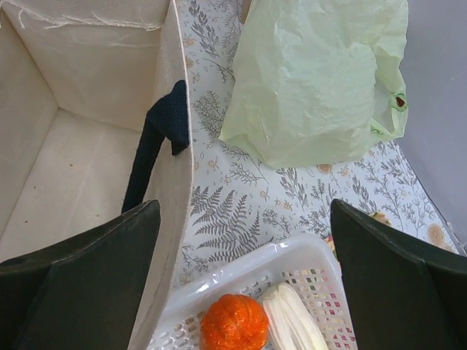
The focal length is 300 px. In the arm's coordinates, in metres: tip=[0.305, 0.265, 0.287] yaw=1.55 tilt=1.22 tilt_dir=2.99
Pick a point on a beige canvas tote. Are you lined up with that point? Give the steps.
Beige canvas tote: at (91, 53)
Going straight down, the gripper lands at: (174, 245)
Offset right in the image: about -0.094 m
Offset up in the image: about 0.118 m
Image right, in the arm's axes = (cos(yaw), sin(yaw)) = (cos(1.55), sin(1.55)) = (0.021, 1.000)
Image up, in the arm's axes = (-sin(yaw), cos(yaw)) = (-1.000, 0.021)
Move = offset right * image right + offset up * image up = -0.094 * (0.021, 1.000) + 0.118 * (-1.000, 0.021) = (-0.120, -0.092) m
New position = tip + move = (0.305, 0.265) + (-0.120, -0.092) = (0.185, 0.173) m
Length of the move = sqrt((-0.120)^2 + (-0.092)^2) = 0.151 m
Lined up (within 0.02 m)? 0.151 >= 0.02, so no
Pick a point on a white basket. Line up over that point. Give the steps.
White basket: at (302, 261)
Going straight down, the gripper lands at: (174, 245)
Offset right in the image: about 0.145 m
Offset up in the image: about -0.018 m
Image right, in the arm's axes = (cos(yaw), sin(yaw)) = (cos(1.55), sin(1.55)) = (0.021, 1.000)
Image up, in the arm's axes = (-sin(yaw), cos(yaw)) = (-1.000, 0.021)
Move = offset right * image right + offset up * image up = 0.145 * (0.021, 1.000) + (-0.018) * (-1.000, 0.021) = (0.021, 0.145) m
New position = tip + move = (0.305, 0.265) + (0.021, 0.145) = (0.326, 0.410) m
Length of the move = sqrt(0.021^2 + 0.145^2) = 0.147 m
Already lined up (within 0.02 m)? 0.147 >= 0.02, so no
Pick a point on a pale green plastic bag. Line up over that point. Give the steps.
Pale green plastic bag: at (318, 95)
Going straight down, the gripper lands at: (174, 245)
Offset right in the image: about 0.109 m
Offset up in the image: about 0.140 m
Image right, in the arm's axes = (cos(yaw), sin(yaw)) = (cos(1.55), sin(1.55)) = (0.021, 1.000)
Image up, in the arm's axes = (-sin(yaw), cos(yaw)) = (-1.000, 0.021)
Move = offset right * image right + offset up * image up = 0.109 * (0.021, 1.000) + 0.140 * (-1.000, 0.021) = (-0.138, 0.112) m
New position = tip + move = (0.305, 0.265) + (-0.138, 0.112) = (0.167, 0.377) m
Length of the move = sqrt((-0.138)^2 + 0.112^2) = 0.178 m
Already lined up (within 0.02 m)? 0.178 >= 0.02, so no
